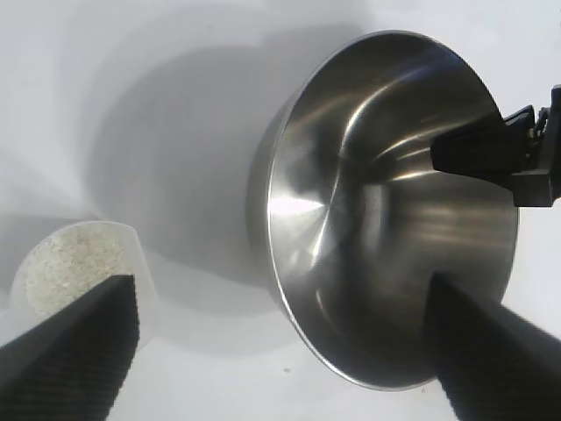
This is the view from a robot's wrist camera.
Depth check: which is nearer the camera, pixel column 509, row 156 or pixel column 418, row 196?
pixel column 509, row 156
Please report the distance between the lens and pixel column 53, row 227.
28.2 cm
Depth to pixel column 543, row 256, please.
45.2 cm
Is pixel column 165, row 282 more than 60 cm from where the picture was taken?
nope
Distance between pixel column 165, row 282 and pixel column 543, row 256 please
36.5 cm
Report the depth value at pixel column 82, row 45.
29.4 cm
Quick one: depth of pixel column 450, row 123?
30.8 cm
